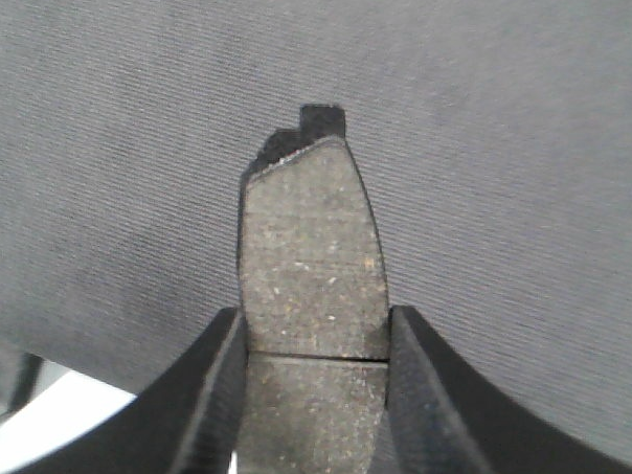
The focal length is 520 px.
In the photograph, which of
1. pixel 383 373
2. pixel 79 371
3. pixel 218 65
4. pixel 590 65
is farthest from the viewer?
pixel 79 371

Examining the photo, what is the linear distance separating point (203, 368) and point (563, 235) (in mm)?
199

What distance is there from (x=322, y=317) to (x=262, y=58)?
0.188 meters

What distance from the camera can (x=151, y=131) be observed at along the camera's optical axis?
10.70 inches

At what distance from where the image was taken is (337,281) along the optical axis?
11.2cm

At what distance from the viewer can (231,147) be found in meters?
0.264

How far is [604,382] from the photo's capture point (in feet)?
0.755

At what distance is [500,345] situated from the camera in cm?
23.8

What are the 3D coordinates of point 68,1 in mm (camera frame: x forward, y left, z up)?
(284, 138, 131)

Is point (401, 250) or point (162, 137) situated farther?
point (162, 137)

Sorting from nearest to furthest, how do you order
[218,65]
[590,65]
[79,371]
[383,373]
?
1. [383,373]
2. [590,65]
3. [218,65]
4. [79,371]

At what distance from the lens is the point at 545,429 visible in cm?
7.2

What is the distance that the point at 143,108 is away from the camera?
27.3cm

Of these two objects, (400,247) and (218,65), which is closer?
(400,247)

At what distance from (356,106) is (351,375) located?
16.4 centimetres

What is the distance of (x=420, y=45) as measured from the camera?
24.7cm

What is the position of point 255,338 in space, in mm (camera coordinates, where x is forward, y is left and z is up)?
(116, 13, -23)

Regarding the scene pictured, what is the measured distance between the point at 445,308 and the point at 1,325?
24.3 centimetres

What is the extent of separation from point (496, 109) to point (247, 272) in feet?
0.585

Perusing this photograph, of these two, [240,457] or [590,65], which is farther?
[590,65]

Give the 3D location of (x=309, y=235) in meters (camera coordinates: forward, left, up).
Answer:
(0.109, 0.001, 0.000)

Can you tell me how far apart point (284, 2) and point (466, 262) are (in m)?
0.160

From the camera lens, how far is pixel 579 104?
237mm
